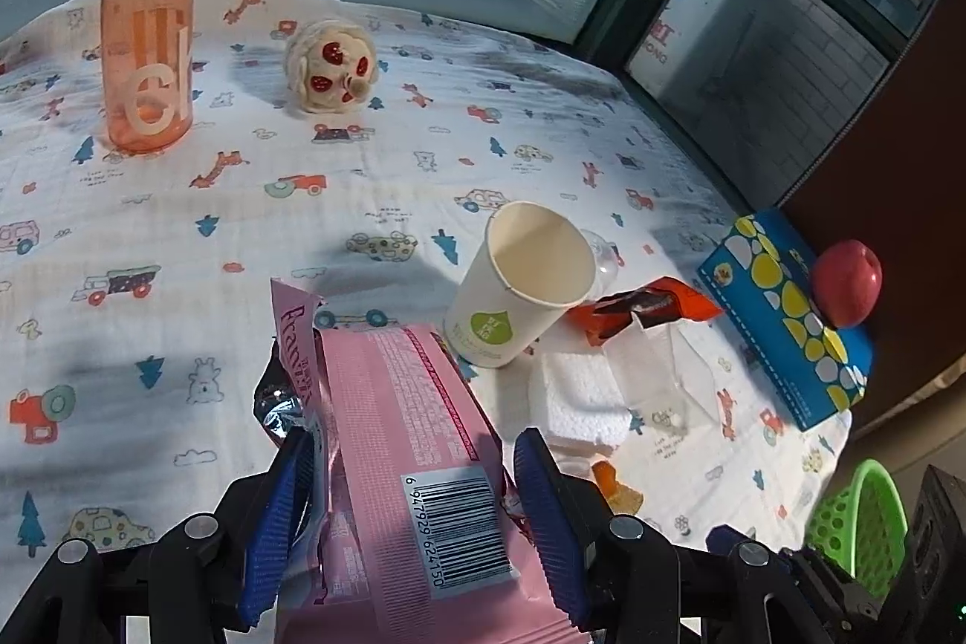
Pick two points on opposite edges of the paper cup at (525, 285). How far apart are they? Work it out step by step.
Real size: about 10.0 cm
Endpoints: (489, 367), (557, 214)
Apparent size = sqrt((557 - 489)^2 + (367 - 214)^2) = 167 px
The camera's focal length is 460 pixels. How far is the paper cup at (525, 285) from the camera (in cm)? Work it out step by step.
Distance from the camera = focal length * real size / apparent size = 460 * 10.0 / 167 = 27.5 cm
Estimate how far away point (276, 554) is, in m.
0.081
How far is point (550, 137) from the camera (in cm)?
48.1
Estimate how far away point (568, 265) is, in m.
0.252
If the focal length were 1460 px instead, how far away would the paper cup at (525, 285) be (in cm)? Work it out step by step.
Distance from the camera = focal length * real size / apparent size = 1460 * 10.0 / 167 = 87.4 cm
